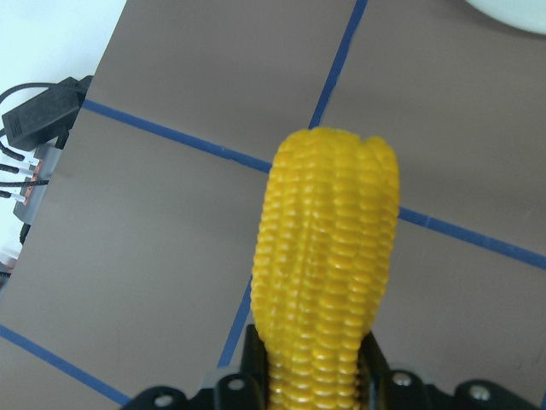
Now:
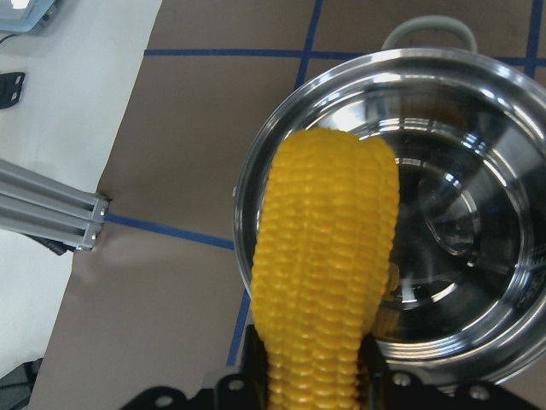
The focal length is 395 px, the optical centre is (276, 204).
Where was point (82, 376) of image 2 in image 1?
[146, 81]
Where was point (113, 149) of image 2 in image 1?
out of view
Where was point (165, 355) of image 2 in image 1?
[253, 57]
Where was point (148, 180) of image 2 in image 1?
out of view
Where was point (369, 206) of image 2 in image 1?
moved
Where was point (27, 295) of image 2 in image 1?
[63, 32]
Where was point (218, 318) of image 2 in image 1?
[322, 16]
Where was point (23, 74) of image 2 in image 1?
out of view
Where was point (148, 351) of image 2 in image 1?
[230, 53]
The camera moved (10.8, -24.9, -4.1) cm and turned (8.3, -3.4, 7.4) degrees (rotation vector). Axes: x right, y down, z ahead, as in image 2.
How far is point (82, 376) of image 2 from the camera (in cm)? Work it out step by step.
Same point in image 1: (146, 81)
Lens distortion: small
With the camera's turn undone = (146, 81) rotated by (-8.3, 3.4, -7.4) degrees = (165, 158)
Parallax in y = 158 - 376 = -218 px
Pixels from centre = 158 - 204 = -46 px
Depth = (focal length * move down - pixels from centre * move ahead) / parallax = (395 * (-24.9) - (-46) * (-4.1)) / (-218) = (-9835.5 - 188.6) / (-218) = -10024.1 / (-218) = 46.0 cm
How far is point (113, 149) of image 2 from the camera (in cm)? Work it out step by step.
Same point in image 1: out of view, so can't triangulate
Estimated depth ≈ 52.9 cm
